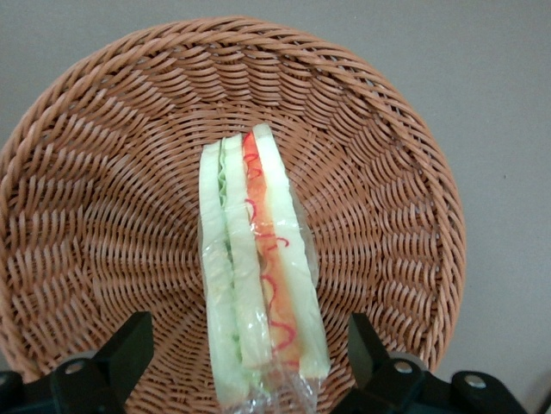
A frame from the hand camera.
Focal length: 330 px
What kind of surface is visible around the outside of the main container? It is a plain grey surface.
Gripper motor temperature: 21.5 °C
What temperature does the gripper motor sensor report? The gripper motor temperature is 21.5 °C.
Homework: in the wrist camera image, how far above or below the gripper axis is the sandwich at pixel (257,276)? Up by 2.7 cm
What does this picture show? A wrapped sandwich with green and orange-red fillings lies in a round brown wicker basket, with two black gripper fingers at the bottom edge of the view.
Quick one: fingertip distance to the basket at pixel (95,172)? Around 15.5 cm
